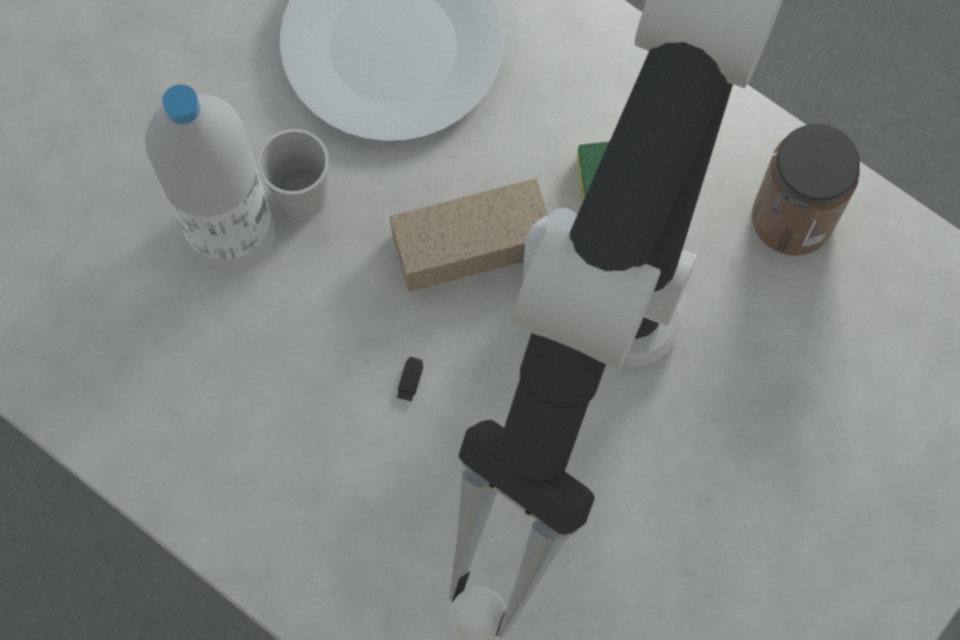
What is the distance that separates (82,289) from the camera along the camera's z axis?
174.3 centimetres

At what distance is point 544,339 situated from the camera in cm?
114.1

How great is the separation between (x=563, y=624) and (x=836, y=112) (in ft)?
3.902

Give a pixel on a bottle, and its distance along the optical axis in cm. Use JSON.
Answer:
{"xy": [210, 179], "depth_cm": 152.6}

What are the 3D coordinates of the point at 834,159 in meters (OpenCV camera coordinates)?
(0.330, -0.149, 1.623)

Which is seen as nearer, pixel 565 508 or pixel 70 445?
pixel 565 508

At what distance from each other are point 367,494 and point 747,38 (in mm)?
742

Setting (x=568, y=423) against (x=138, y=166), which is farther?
(x=138, y=166)

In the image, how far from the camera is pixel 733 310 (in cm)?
173.3

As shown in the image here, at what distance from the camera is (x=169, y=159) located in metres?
1.513

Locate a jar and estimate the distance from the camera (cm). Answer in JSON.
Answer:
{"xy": [806, 189], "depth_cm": 161.4}

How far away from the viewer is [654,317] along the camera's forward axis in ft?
5.175

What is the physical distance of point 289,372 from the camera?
1.716 metres

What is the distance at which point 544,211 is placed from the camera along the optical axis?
5.613 feet

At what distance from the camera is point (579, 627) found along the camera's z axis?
64.47 inches

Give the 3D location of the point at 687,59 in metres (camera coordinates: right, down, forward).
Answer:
(0.130, -0.164, 1.094)

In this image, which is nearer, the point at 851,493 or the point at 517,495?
the point at 517,495

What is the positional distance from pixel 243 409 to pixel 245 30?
412 millimetres

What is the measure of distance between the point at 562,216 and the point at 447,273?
19.9 centimetres
